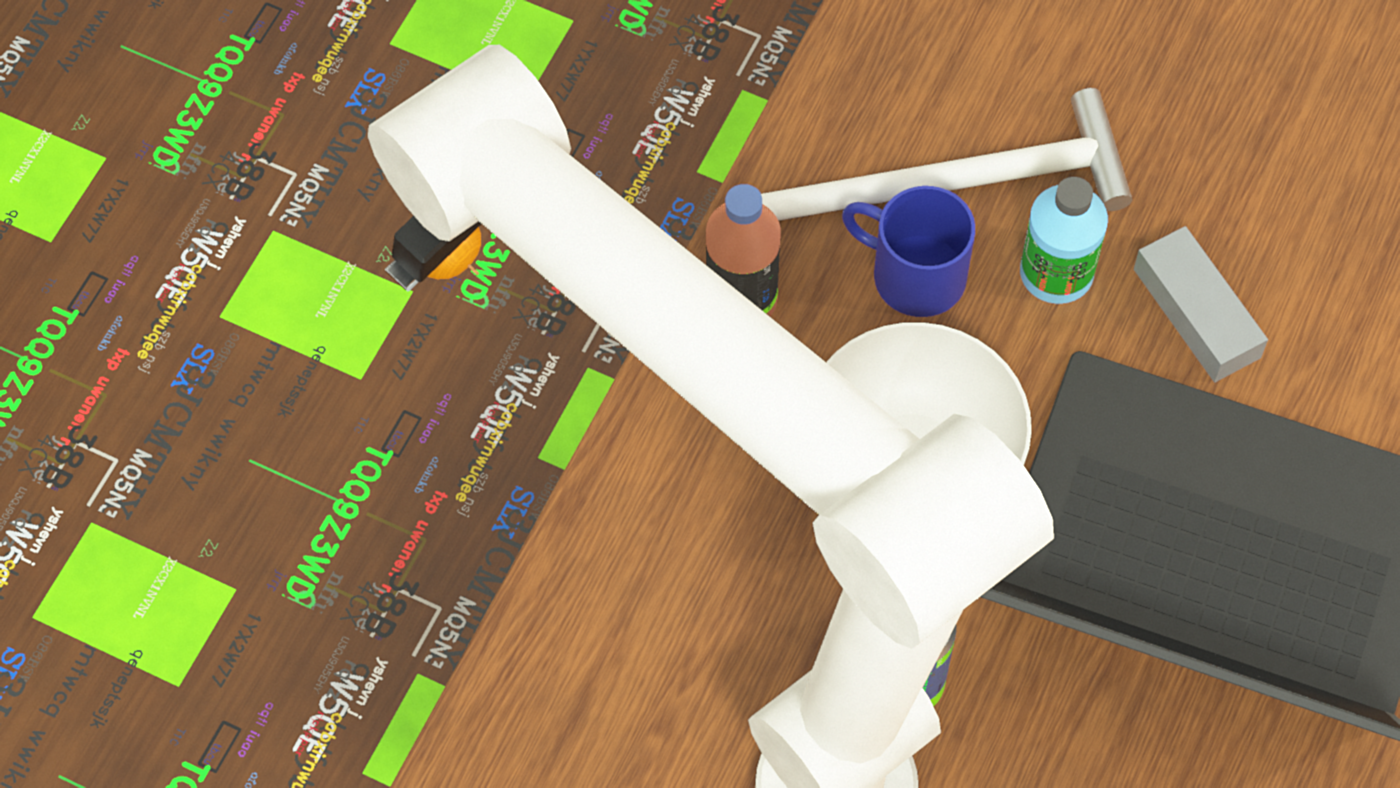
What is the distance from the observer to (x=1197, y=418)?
2.433 m

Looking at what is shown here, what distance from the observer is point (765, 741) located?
2.153 meters

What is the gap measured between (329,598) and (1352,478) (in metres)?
1.120

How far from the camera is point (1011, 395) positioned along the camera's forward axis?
2402mm

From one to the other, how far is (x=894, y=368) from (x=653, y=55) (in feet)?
3.186

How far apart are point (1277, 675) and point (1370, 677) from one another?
8.3 cm

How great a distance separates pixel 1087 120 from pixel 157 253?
3.763 feet

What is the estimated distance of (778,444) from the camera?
5.795ft

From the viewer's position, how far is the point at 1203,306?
2454mm

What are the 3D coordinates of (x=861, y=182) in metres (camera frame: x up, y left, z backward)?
(0.183, -0.140, -2.517)

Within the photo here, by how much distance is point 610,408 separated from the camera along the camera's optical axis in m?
2.452

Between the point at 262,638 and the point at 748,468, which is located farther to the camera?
the point at 262,638

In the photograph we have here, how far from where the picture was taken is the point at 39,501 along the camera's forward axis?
10.086 feet

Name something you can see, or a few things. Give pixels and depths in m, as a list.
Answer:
- block (1200, 304): 2.455 m

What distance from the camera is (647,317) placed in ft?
6.068

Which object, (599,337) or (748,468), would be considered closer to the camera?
(748,468)

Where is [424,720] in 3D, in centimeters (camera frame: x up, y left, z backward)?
(-33.3, 28.1, -296.7)
